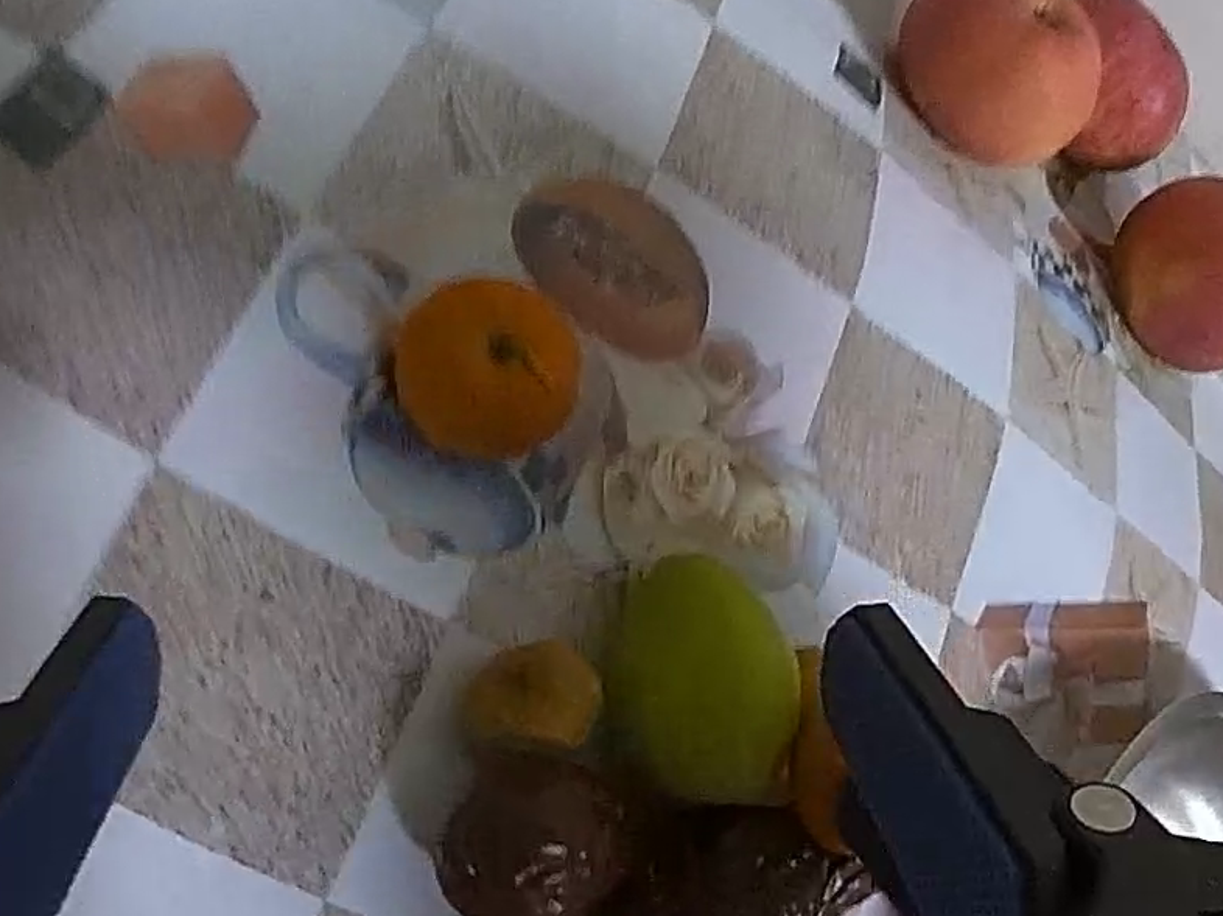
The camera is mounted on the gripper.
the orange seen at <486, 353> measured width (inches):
1.4
